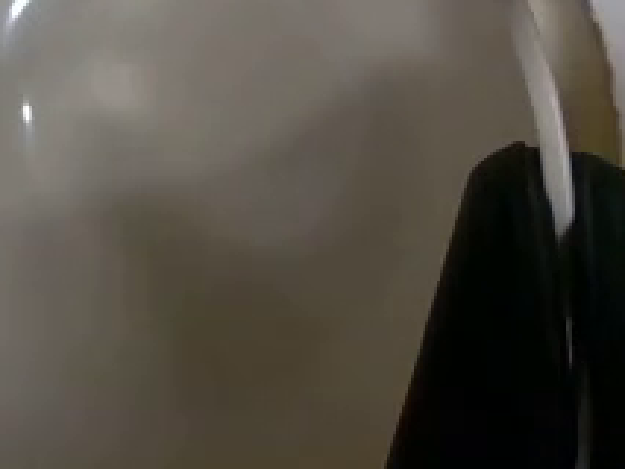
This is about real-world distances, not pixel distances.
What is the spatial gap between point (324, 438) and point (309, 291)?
0.03 metres

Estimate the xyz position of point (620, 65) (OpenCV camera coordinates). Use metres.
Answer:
(0.063, -0.035, 0.189)

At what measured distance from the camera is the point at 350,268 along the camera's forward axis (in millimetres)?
184

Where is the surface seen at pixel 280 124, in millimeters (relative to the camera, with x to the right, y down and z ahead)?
(-6, -21, 189)

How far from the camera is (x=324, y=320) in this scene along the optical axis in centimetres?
18.7

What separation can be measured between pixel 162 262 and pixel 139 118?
29mm

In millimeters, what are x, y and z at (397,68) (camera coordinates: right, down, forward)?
(15, -30, 171)

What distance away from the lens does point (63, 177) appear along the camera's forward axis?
202mm

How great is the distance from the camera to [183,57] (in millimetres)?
193

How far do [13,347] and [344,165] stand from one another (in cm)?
7.2

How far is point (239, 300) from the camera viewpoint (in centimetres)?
19.6

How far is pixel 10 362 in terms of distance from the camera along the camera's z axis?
0.20 m

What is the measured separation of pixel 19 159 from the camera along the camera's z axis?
0.20 metres

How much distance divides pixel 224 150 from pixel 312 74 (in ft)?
0.08

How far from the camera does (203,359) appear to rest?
0.641 ft

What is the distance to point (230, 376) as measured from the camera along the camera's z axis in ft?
0.63

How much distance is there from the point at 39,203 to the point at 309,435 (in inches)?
2.81
